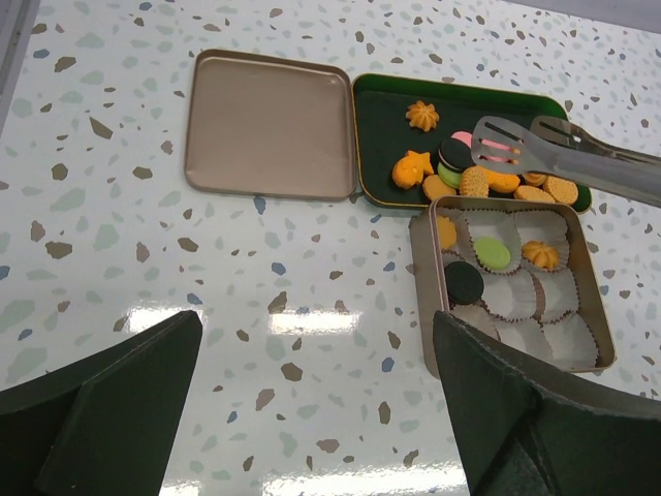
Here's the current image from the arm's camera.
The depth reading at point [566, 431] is 2.5 in.
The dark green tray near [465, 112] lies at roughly 21.4 in from the camera.
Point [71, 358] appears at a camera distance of 13.4 in.
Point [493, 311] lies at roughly 16.7 in from the camera.
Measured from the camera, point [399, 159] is 19.3 in away.
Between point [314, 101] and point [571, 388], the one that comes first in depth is point [571, 388].
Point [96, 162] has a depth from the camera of 15.9 in.
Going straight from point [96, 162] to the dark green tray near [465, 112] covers 17.8 in.
